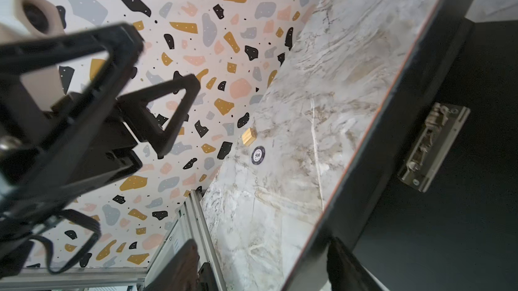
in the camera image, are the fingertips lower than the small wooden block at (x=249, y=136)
Yes.
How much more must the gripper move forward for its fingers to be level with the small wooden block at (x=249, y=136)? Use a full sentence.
The forward distance from the fingertips along the approach axis to the small wooden block at (x=249, y=136) is 36.7 cm.
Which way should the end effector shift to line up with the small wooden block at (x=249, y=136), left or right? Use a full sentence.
Horizontally, the small wooden block at (x=249, y=136) is offset from the gripper to the left.
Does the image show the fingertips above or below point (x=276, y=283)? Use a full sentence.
In the image, the fingertips are above point (x=276, y=283).
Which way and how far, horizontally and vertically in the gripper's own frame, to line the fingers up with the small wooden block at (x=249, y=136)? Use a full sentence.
To line the gripper up with the small wooden block at (x=249, y=136) in its own frame, it should move 2.6 cm to the left and 14.3 cm down.
